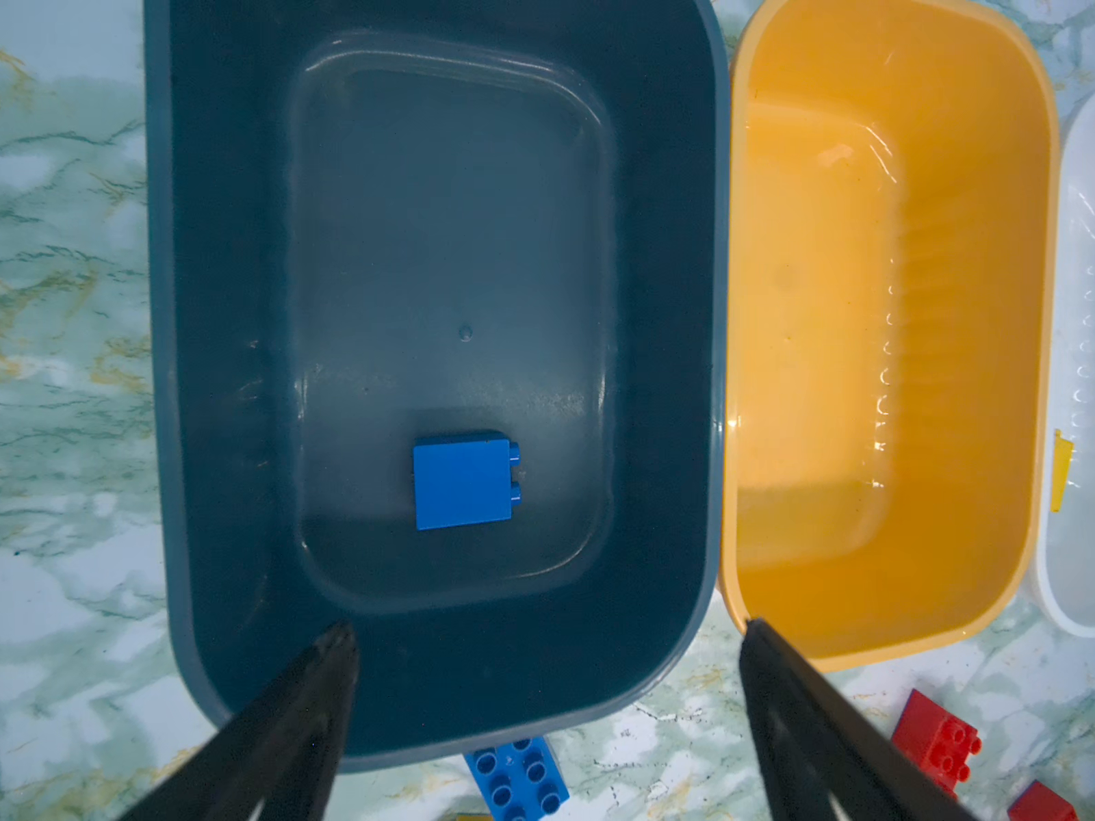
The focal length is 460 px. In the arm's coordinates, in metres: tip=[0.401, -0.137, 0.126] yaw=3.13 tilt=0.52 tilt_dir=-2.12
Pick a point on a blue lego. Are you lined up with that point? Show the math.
Blue lego: pixel (469, 491)
Going straight down, the gripper lands at: (470, 510)
Error right in the picture ≈ -0.001 m
Error up in the picture ≈ 0.007 m
Picture right, in the arm's axes = (cos(yaw), sin(yaw)) = (cos(3.13), sin(3.13)) = (-1.000, 0.012)
Picture up, in the arm's axes = (-sin(yaw), cos(yaw)) = (-0.012, -1.000)
Move = error right · picture right + error up · picture up = -0.001 · (-1.000, 0.012) + 0.007 · (-0.012, -1.000) = (0.001, -0.007) m
Goal = tip + move = (0.401, -0.137) + (0.001, -0.007) = (0.402, -0.144) m
Distance to move = √(0.001² + (-0.007)²) = 0.007 m
Lined up (within 0.02 m)? 0.007 < 0.02, so yes
